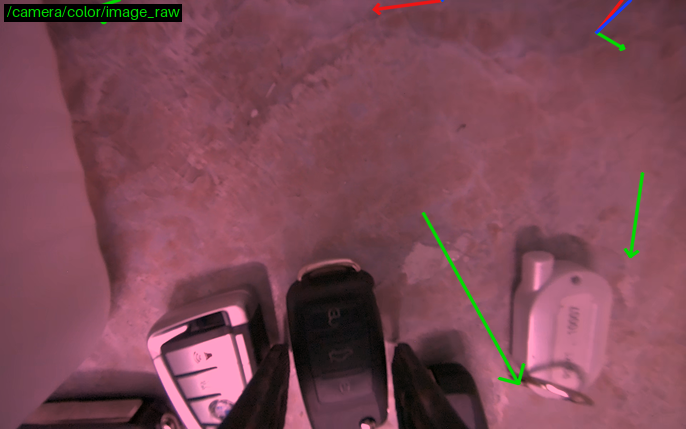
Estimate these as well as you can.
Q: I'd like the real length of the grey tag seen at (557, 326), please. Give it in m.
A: 0.052 m
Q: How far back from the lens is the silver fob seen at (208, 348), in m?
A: 0.087 m
